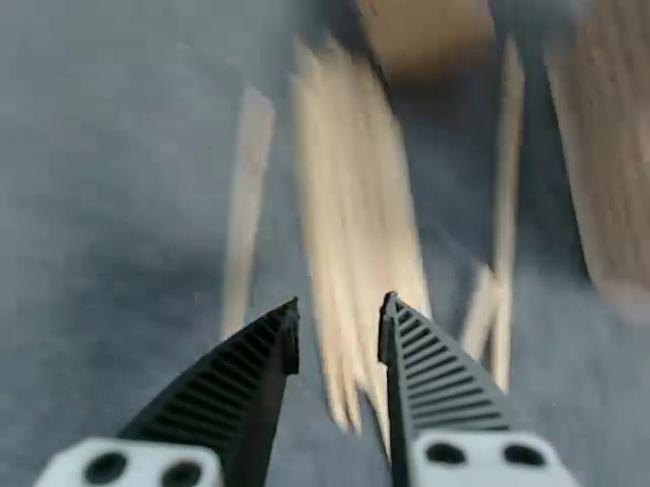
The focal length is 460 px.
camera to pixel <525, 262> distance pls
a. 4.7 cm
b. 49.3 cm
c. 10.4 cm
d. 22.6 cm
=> d
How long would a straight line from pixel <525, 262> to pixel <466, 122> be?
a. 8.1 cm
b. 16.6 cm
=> a
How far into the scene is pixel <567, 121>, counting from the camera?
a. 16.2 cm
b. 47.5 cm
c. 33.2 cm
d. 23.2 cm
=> d
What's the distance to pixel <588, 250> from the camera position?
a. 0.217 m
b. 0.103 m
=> a
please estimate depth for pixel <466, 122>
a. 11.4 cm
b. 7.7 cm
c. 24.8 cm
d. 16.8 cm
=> c
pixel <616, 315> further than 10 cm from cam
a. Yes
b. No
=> a
